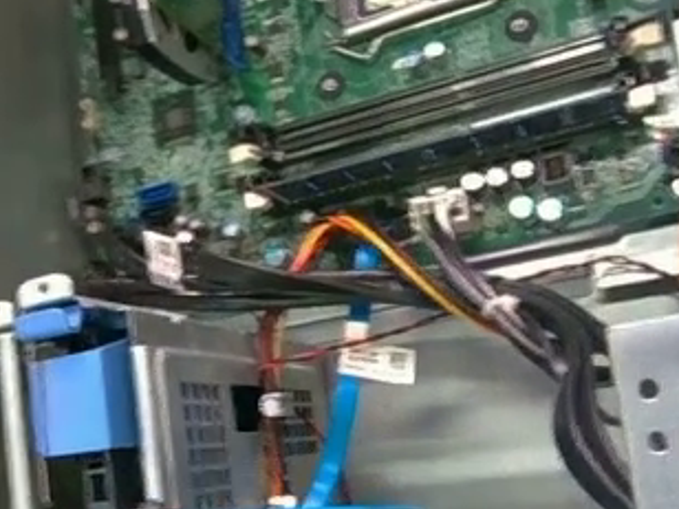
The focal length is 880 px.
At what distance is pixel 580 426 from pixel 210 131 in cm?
22.3

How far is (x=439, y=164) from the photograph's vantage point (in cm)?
33.4

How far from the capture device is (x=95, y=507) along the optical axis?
0.722 ft

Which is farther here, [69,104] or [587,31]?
[69,104]

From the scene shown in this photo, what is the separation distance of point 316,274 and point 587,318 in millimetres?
87

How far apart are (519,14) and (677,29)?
0.06 metres

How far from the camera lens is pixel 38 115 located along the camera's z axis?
1.224ft

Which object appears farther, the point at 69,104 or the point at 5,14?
the point at 69,104

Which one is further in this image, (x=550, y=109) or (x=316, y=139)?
(x=316, y=139)

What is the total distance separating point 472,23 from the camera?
0.35m

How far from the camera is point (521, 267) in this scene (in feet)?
1.09

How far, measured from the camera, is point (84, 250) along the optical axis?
15.14 inches

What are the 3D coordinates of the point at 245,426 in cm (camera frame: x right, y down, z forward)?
(-3.1, 5.6, 28.1)

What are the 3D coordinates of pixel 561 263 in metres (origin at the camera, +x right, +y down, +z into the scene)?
(0.080, 0.004, 0.331)

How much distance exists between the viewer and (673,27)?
33.2 cm

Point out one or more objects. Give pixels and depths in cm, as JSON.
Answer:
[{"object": "disk", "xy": [80, 393], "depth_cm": 22.2}]

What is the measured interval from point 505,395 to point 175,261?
0.14 metres

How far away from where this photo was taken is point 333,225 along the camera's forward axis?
1.063 ft
